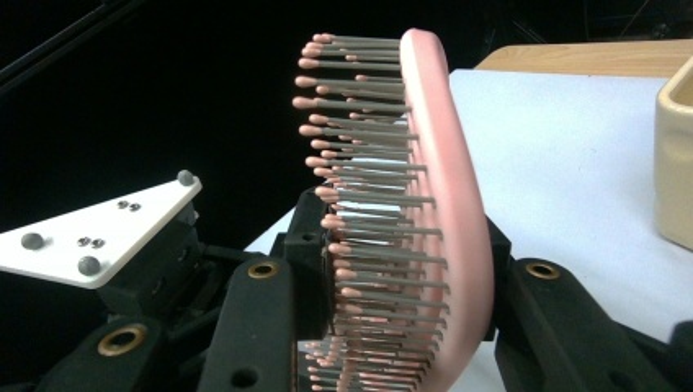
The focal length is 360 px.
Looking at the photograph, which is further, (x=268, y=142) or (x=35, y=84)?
(x=268, y=142)

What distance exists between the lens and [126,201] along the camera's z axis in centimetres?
15.7

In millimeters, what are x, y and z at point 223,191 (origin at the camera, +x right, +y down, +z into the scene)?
(-387, -12, 1121)

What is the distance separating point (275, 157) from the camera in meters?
1.17

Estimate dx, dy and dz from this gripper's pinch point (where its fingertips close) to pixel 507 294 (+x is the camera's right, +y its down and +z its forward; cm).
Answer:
(2.4, 1.4, -4.0)

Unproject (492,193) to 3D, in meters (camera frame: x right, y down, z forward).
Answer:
(0.138, -0.002, 0.333)

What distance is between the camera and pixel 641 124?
0.31m

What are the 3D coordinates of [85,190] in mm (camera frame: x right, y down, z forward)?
(-676, -14, 916)

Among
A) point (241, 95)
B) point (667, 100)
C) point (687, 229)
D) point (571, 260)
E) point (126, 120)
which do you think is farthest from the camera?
point (241, 95)

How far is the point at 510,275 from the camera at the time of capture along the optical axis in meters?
0.07

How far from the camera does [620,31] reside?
4.271ft

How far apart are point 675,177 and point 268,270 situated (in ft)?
0.74

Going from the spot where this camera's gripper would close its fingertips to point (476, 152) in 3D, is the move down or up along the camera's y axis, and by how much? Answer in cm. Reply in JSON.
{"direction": "up", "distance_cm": 5.3}

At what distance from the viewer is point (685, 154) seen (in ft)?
0.58

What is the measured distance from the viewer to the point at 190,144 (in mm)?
1013

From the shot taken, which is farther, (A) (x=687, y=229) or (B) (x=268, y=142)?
(B) (x=268, y=142)

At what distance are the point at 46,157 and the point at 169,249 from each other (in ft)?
3.07

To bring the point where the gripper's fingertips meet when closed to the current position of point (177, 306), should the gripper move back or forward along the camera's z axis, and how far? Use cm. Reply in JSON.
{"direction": "forward", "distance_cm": 6.2}

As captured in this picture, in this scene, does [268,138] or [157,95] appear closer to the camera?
[157,95]

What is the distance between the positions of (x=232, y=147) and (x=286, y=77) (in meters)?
0.27

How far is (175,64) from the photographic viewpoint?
0.92 metres

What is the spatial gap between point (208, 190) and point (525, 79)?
0.93 m

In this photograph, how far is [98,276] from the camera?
130 millimetres

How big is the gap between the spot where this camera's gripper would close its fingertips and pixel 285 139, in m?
1.09

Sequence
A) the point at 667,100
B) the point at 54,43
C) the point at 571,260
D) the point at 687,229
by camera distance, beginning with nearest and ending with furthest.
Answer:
1. the point at 667,100
2. the point at 687,229
3. the point at 571,260
4. the point at 54,43

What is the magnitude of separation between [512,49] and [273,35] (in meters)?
0.71

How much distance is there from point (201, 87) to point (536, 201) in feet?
3.04
